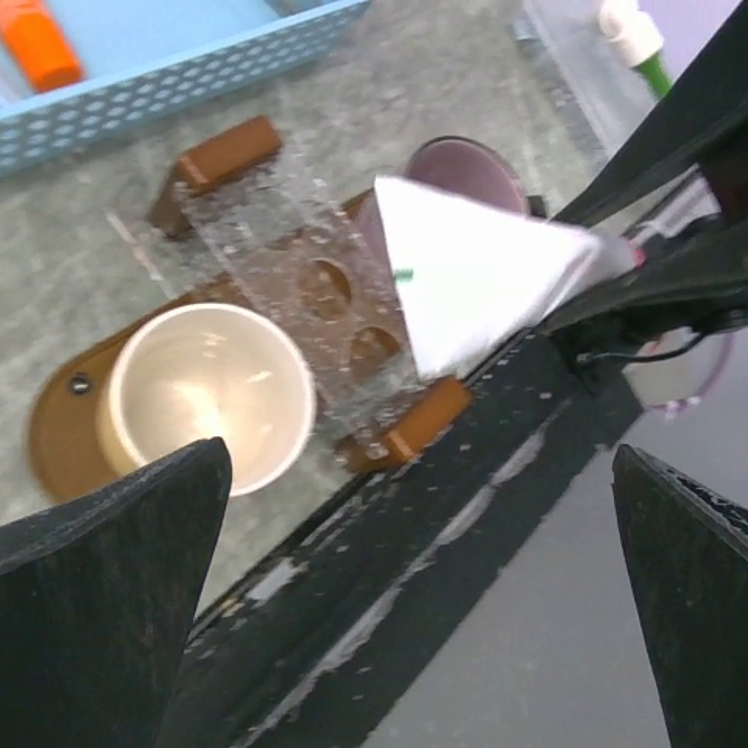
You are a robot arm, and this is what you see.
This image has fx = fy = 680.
Looking down the gripper's axis, the fingertips are behind the tray at <192, 61> by 27.1 centimeters.
Lining my fingers up with the tray at <192, 61> takes a sideways move of 13.1 centimeters left.
